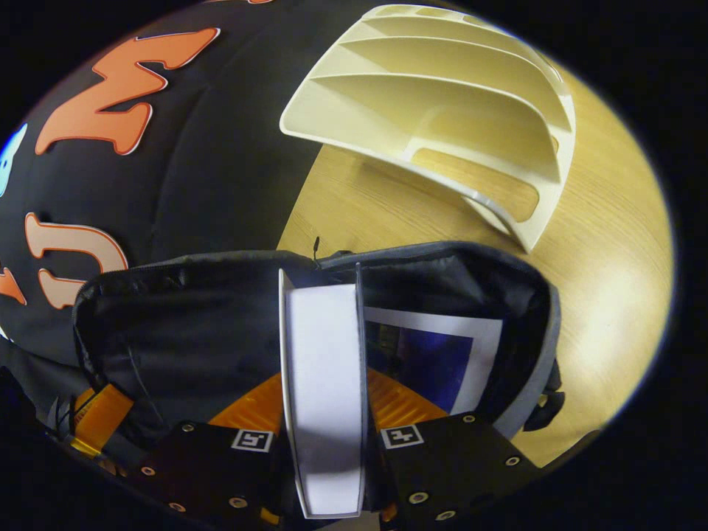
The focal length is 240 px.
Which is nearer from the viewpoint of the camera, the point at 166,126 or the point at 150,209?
the point at 166,126

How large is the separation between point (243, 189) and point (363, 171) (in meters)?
0.276

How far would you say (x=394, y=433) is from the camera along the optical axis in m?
0.067

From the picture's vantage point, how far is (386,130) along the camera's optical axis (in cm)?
27.0

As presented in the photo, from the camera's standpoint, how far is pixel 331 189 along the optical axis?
1.600 feet

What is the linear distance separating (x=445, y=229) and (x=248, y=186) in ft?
1.404

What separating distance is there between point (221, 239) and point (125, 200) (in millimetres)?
272

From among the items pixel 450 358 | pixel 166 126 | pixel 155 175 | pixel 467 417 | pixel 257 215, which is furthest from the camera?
pixel 257 215

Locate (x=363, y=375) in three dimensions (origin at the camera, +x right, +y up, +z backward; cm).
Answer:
(0.6, -5.7, -9.9)

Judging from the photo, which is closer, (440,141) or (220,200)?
(440,141)

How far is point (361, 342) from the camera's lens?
10.6cm

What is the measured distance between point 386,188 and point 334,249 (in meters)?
0.172

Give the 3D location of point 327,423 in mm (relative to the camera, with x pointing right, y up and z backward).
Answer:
(-9, -85, -88)

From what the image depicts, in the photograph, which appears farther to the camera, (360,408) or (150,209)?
(150,209)

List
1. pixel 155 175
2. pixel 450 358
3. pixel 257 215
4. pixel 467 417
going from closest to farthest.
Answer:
pixel 467 417, pixel 450 358, pixel 155 175, pixel 257 215

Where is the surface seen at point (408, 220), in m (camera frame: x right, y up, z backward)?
(0.083, 0.076, -0.341)

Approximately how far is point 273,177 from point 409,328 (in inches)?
18.71

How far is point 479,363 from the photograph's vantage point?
0.175 metres

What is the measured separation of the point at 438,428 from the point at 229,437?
0.080 metres

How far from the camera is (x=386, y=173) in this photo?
37.7 centimetres

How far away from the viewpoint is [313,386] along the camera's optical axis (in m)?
0.096

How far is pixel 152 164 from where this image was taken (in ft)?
0.967

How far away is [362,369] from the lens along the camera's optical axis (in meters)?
0.100
